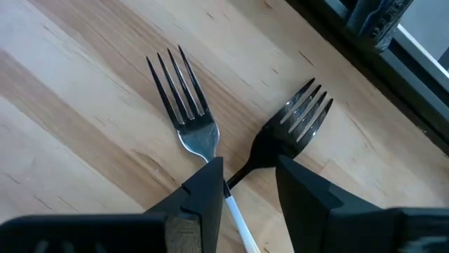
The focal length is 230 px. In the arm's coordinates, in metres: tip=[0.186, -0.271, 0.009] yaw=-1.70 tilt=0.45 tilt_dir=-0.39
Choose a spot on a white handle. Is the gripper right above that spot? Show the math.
White handle: at (237, 217)
Spot straight below the gripper: (242, 161)
Gap right in the picture ≈ -0.003 m
Gap up in the picture ≈ -0.031 m
Picture right, in the arm's axes = (cos(yaw), sin(yaw)) = (cos(-1.70), sin(-1.70)) = (-0.129, -0.992)
Picture up, in the arm's axes = (-sin(yaw), cos(yaw)) = (0.992, -0.129)
Move = gap right · picture right + gap up · picture up = -0.003 · (-0.129, -0.992) + (-0.031) · (0.992, -0.129) = (-0.030, 0.007) m
Goal = tip + move = (0.186, -0.271) + (-0.030, 0.007) = (0.156, -0.264) m
Length of the move = √((-0.030)² + 0.007²) = 0.031 m
Lined up (within 0.02 m)? 0.031 ≥ 0.02, so no
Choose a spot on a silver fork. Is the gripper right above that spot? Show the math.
Silver fork: at (195, 126)
Spot straight below the gripper: (242, 161)
Gap right in the picture ≈ -0.027 m
Gap up in the picture ≈ 0.020 m
Picture right, in the arm's axes = (cos(yaw), sin(yaw)) = (cos(-1.70), sin(-1.70)) = (-0.129, -0.992)
Picture up, in the arm's axes = (-sin(yaw), cos(yaw)) = (0.992, -0.129)
Move = gap right · picture right + gap up · picture up = -0.027 · (-0.129, -0.992) + 0.020 · (0.992, -0.129) = (0.023, 0.024) m
Goal = tip + move = (0.186, -0.271) + (0.023, 0.024) = (0.209, -0.247) m
Length of the move = √(0.023² + 0.024²) = 0.033 m
Lined up (within 0.02 m)? 0.033 ≥ 0.02, so no
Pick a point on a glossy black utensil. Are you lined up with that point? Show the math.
Glossy black utensil: at (276, 141)
Spot straight below the gripper: (242, 161)
Gap right in the picture ≈ 0.019 m
Gap up in the picture ≈ 0.012 m
Picture right, in the arm's axes = (cos(yaw), sin(yaw)) = (cos(-1.70), sin(-1.70)) = (-0.129, -0.992)
Picture up, in the arm's axes = (-sin(yaw), cos(yaw)) = (0.992, -0.129)
Move = gap right · picture right + gap up · picture up = 0.019 · (-0.129, -0.992) + 0.012 · (0.992, -0.129) = (0.009, -0.020) m
Goal = tip + move = (0.186, -0.271) + (0.009, -0.020) = (0.195, -0.291) m
Length of the move = √(0.009² + (-0.020)²) = 0.022 m
Lined up (within 0.02 m)? 0.022 ≥ 0.02, so no
